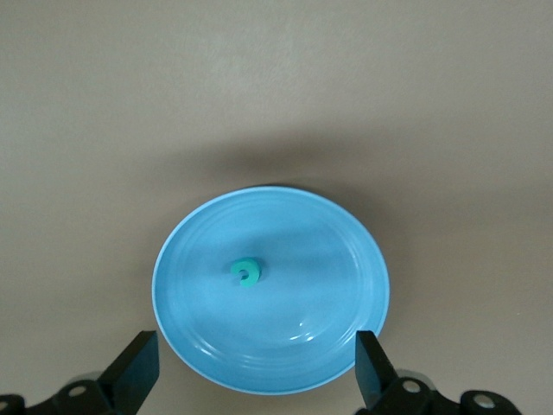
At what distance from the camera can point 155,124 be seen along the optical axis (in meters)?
0.26

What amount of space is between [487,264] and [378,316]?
4.34 inches

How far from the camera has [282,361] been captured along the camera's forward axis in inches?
12.27

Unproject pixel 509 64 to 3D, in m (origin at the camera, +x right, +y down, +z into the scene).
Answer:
(0.173, -0.110, 0.249)

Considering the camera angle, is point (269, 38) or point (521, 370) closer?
point (269, 38)

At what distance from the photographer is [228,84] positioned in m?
0.25

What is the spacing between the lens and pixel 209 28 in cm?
23.9

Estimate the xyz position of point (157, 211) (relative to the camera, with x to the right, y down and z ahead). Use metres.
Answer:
(-0.101, 0.000, 0.278)

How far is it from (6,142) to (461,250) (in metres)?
0.39

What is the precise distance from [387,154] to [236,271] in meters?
0.16

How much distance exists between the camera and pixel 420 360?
1.070 ft

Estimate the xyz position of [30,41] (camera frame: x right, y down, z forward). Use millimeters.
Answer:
(-180, -122, 240)

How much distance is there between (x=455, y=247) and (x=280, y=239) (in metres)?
0.15

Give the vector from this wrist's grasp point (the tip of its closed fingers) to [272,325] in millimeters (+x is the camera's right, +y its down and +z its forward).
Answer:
(4, 42, 140)

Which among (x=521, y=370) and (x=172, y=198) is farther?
(x=521, y=370)

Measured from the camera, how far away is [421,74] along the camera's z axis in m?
0.25

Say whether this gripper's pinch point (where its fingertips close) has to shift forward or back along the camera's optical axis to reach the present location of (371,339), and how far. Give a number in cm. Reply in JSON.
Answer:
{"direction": "back", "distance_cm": 2.7}

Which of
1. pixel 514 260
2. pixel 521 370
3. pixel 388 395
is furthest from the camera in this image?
pixel 521 370

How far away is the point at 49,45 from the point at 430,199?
1.035ft

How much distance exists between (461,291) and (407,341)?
0.07 m

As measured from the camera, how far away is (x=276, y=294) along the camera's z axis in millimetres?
296

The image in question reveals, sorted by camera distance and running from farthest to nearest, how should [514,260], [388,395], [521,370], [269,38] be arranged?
1. [521,370]
2. [514,260]
3. [269,38]
4. [388,395]

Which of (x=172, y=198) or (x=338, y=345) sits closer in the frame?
(x=172, y=198)

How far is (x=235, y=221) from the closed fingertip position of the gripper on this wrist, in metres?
0.12

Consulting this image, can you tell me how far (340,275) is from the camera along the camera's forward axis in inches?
11.42

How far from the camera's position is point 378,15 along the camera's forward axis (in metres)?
0.24

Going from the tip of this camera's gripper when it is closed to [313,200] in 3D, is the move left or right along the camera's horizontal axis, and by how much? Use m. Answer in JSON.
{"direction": "right", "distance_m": 0.036}
